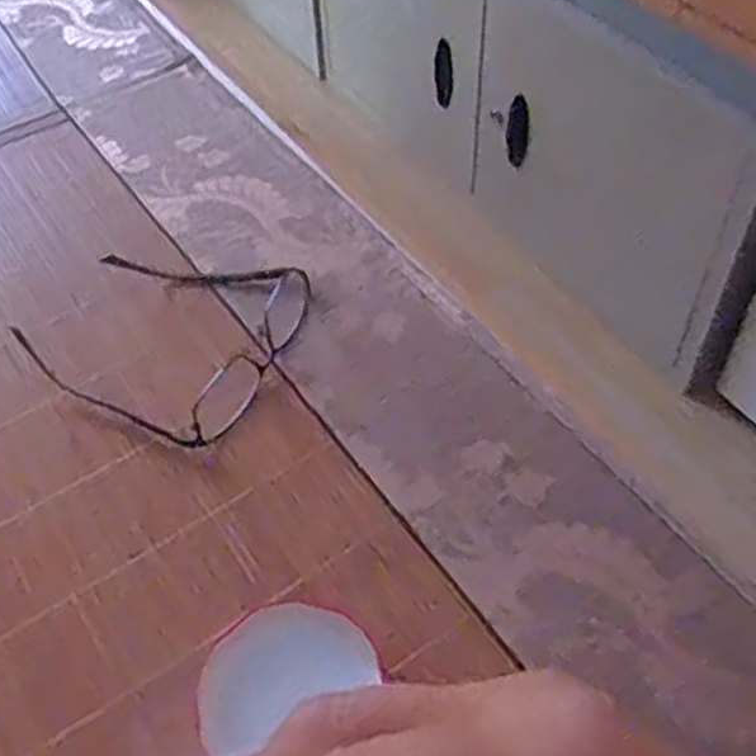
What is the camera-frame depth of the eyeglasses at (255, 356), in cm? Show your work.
Edge pixels: (8, 329), (290, 348)
True span across the line of sight: about 17.0 cm
Span in the image = sqrt((290 - 8)^2 + (348 - 329)^2) = 283 px
Focal length: about 880 px
Depth = focal length * true span / span in the image = 880 * 17.0 / 283 = 52.9 cm
